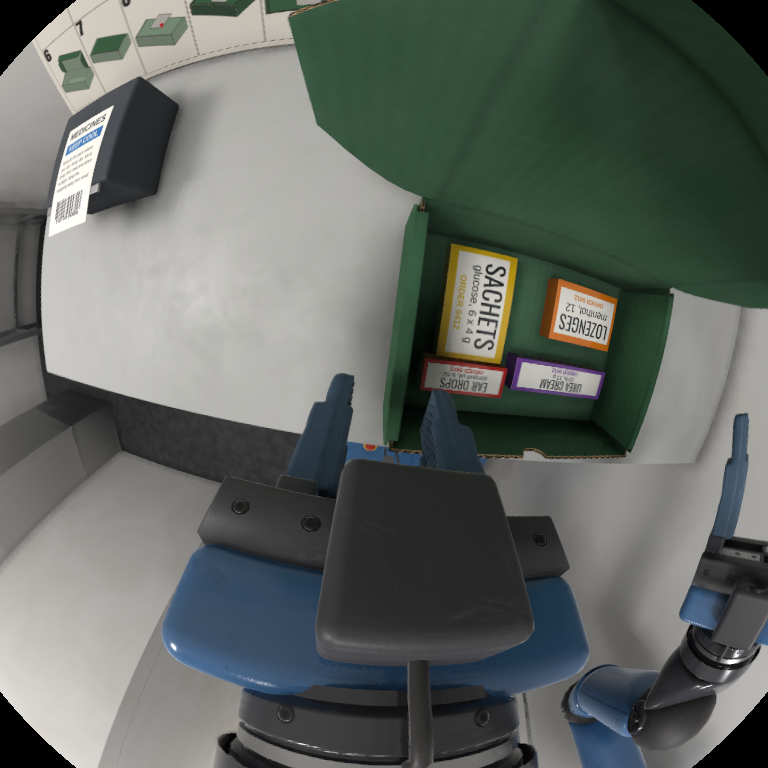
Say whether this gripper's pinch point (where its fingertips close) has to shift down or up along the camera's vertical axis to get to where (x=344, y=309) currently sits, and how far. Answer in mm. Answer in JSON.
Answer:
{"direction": "up", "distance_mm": 71}

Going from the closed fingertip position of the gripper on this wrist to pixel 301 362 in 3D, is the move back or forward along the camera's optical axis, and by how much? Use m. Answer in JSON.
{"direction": "forward", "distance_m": 0.089}

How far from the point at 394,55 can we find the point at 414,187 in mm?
89

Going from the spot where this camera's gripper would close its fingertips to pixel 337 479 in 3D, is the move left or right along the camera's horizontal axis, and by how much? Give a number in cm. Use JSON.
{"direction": "left", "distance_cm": 1.8}

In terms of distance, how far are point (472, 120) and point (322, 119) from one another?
0.055 m

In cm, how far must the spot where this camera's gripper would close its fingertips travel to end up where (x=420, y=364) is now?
8.9

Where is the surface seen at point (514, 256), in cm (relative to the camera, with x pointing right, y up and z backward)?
(11.0, 10.7, -21.8)

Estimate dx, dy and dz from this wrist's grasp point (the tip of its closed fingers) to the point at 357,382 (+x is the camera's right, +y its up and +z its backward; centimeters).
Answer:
(-2.5, 1.2, -9.6)

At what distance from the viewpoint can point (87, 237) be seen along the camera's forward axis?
19.0 cm

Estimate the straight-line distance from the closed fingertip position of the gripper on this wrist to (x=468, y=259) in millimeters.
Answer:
130

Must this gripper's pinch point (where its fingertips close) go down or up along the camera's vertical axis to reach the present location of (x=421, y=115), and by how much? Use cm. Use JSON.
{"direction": "up", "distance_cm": 10.4}

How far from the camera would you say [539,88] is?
0.151ft

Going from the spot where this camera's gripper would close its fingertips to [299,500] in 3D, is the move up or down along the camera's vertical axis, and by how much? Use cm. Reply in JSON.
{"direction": "down", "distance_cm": 1.8}

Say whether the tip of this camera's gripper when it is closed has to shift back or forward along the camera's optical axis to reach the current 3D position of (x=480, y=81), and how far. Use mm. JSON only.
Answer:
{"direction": "back", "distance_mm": 107}

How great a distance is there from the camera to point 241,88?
15.7 cm

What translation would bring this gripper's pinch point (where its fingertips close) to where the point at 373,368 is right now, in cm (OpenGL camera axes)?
(-1.2, 2.4, -9.2)

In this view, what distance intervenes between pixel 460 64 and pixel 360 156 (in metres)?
0.069

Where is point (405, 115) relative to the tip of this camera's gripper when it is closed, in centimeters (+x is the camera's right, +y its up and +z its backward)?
(0.5, 10.5, 8.4)

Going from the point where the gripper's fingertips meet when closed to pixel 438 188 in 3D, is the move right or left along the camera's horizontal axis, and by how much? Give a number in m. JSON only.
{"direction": "right", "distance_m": 0.026}

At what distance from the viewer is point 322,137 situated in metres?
0.185
